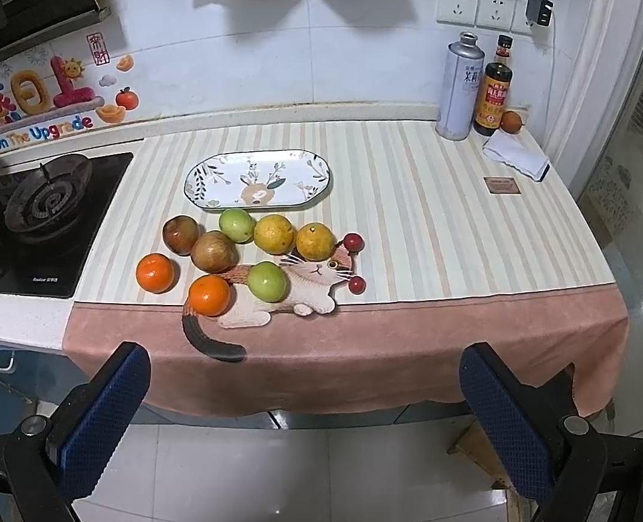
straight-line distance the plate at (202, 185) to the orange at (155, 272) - 23.4 cm
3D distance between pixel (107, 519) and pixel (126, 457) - 26.9 cm
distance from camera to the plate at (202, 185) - 70.2 cm
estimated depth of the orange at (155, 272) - 54.3 cm
